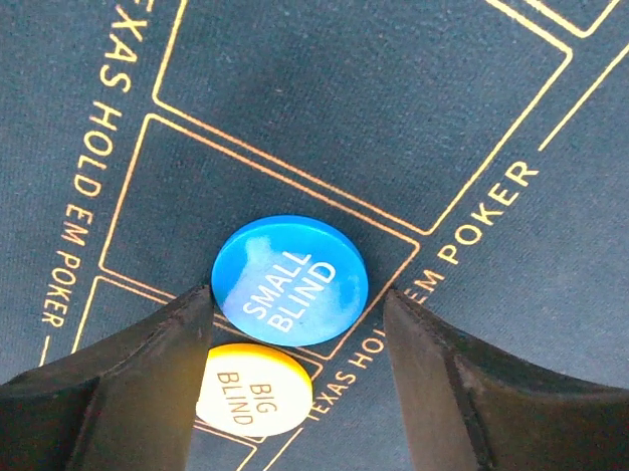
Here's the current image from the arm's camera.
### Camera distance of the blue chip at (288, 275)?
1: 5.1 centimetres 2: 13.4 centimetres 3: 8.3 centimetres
2

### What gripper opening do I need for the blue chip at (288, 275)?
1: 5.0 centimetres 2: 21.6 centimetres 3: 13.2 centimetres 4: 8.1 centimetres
1

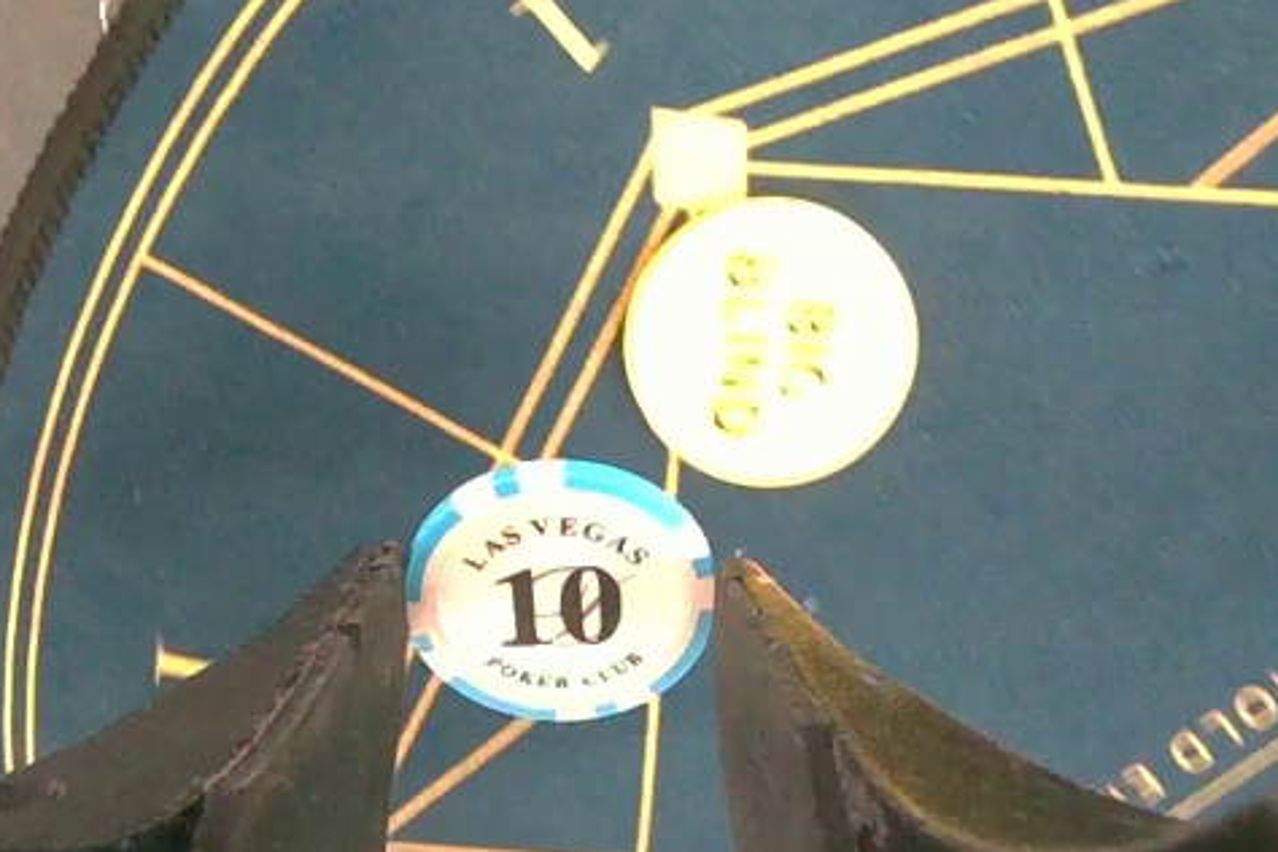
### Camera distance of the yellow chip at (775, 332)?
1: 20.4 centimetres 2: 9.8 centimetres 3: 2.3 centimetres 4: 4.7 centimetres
1

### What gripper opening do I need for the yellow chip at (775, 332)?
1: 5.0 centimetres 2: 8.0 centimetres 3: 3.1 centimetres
1

